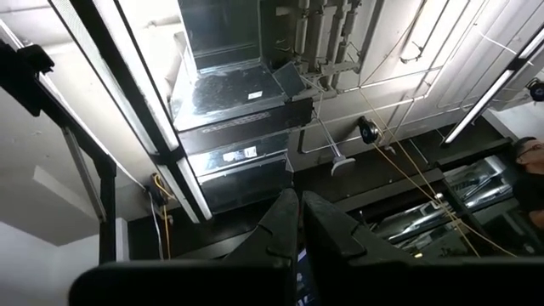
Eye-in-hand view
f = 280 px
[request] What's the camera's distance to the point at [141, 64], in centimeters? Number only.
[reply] 126.5
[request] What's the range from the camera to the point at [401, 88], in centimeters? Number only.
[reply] 353.8
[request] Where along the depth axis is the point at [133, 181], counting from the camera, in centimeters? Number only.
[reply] 334.5
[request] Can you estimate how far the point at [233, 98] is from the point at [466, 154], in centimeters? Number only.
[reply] 391.1
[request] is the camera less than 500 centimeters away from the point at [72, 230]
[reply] yes
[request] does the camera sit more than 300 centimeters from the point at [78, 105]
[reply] no
